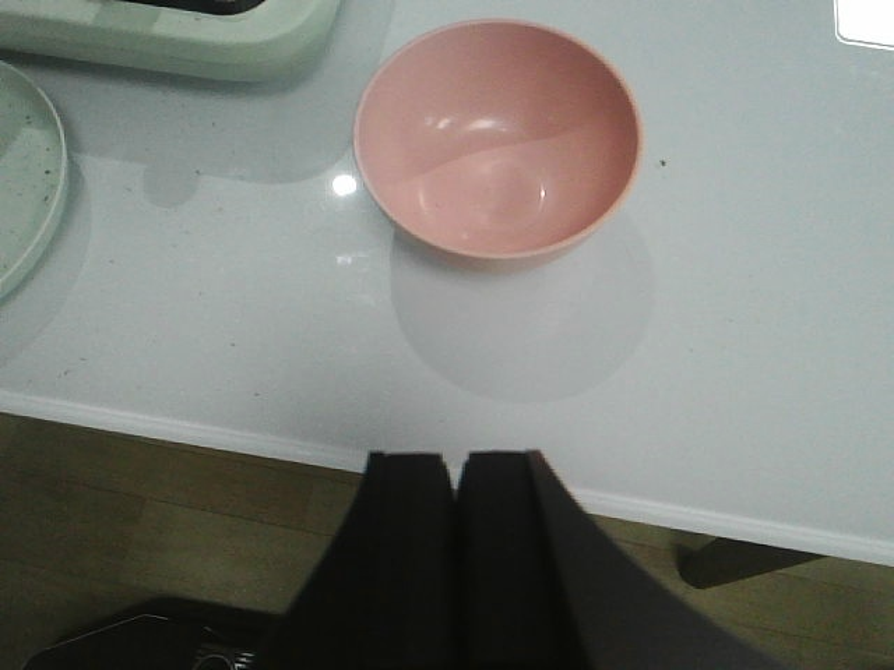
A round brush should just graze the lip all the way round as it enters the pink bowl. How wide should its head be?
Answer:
0.13 m
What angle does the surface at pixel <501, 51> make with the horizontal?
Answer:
63°
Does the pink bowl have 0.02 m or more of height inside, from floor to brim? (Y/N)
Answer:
Y
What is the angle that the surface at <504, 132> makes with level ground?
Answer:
5°
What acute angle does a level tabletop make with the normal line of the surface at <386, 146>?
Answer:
32°
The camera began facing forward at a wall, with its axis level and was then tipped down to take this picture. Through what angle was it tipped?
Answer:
69°
